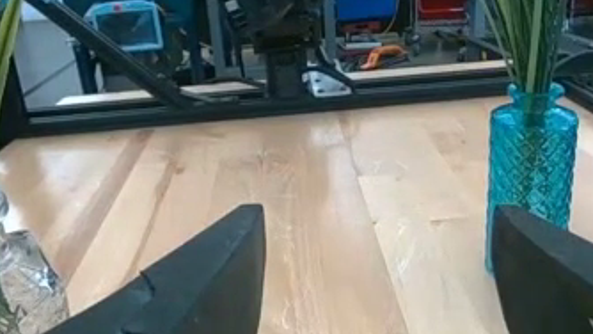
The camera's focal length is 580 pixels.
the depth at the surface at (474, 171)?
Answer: It's 556 mm away.
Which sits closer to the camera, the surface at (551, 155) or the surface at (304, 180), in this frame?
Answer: The surface at (551, 155), I think.
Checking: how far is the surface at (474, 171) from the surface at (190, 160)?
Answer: Straight line: 305 mm.
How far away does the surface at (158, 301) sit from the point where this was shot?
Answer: Somewhere near 69 mm.
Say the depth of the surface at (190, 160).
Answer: 643 mm.
